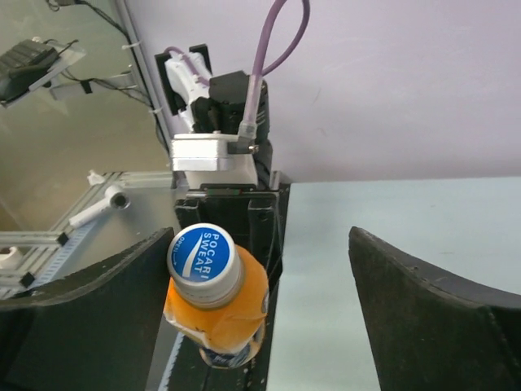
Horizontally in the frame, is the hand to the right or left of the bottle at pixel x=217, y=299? right
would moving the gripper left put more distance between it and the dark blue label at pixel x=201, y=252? No.
